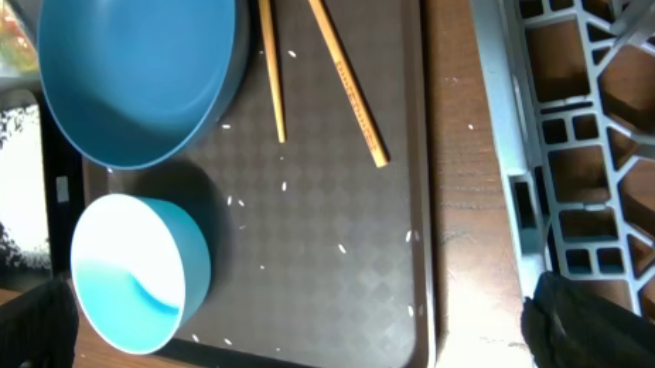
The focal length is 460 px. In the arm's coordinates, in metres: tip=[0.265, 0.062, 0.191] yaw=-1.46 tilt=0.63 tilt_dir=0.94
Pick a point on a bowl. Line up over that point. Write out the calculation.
Bowl: at (139, 268)
Spot straight below the gripper: (454, 201)
Offset right in the image ≈ -0.257 m
Offset up in the image ≈ -0.075 m
Image right, in the arm's axes = (cos(yaw), sin(yaw)) = (cos(-1.46), sin(-1.46)) = (0.111, -0.994)
Image up, in the arm's axes = (-sin(yaw), cos(yaw)) = (0.994, 0.111)
Move = offset right × image right + offset up × image up = -0.257 × (0.111, -0.994) + (-0.075) × (0.994, 0.111) = (-0.103, 0.247) m
Goal = tip + move = (0.265, 0.062) + (-0.103, 0.247) = (0.162, 0.309) m
Distance to move = √((-0.103)² + 0.247²) = 0.268 m
Lined up before moving (within 0.02 m)? 0.268 ≥ 0.02, so no
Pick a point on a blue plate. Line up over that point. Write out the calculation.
Blue plate: at (143, 24)
Spot straight below the gripper: (454, 201)
Offset right in the image ≈ -0.244 m
Offset up in the image ≈ 0.130 m
Image right, in the arm's axes = (cos(yaw), sin(yaw)) = (cos(-1.46), sin(-1.46)) = (0.111, -0.994)
Image up, in the arm's axes = (-sin(yaw), cos(yaw)) = (0.994, 0.111)
Move = offset right × image right + offset up × image up = -0.244 × (0.111, -0.994) + 0.130 × (0.994, 0.111) = (0.102, 0.257) m
Goal = tip + move = (0.265, 0.062) + (0.102, 0.257) = (0.367, 0.319) m
Distance to move = √(0.102² + 0.257²) = 0.277 m
Lined up before moving (within 0.02 m)? 0.277 ≥ 0.02, so no
